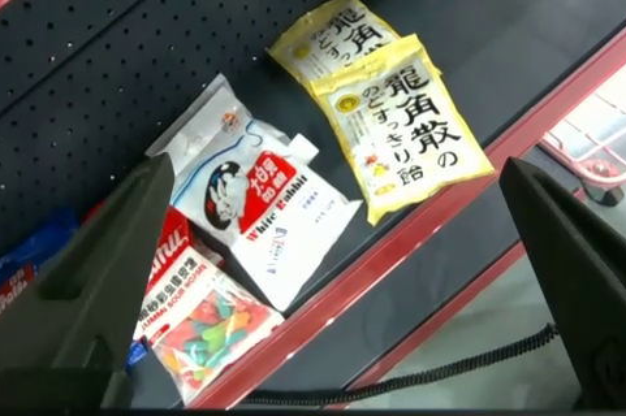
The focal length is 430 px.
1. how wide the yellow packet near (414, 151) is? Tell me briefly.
Close to 4.8 in.
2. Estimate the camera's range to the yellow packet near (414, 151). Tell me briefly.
Close to 17.3 in.
